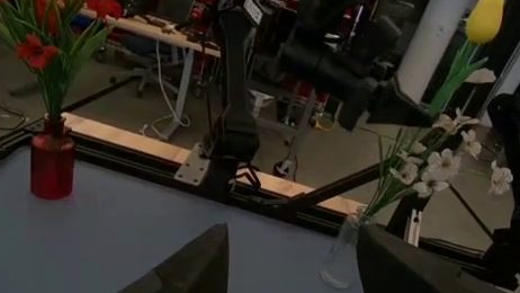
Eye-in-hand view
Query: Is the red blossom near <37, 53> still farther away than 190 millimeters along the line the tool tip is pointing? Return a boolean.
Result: True
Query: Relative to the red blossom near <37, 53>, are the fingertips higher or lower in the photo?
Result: Lower
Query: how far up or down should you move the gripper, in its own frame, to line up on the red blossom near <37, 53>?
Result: Up: 51 millimeters
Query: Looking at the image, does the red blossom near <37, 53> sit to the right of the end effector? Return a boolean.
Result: False
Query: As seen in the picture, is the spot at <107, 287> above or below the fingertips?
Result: Below
